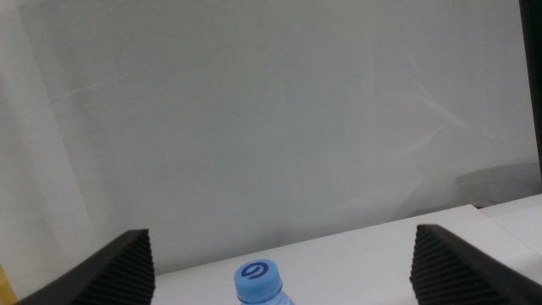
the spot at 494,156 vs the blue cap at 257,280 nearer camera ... the blue cap at 257,280
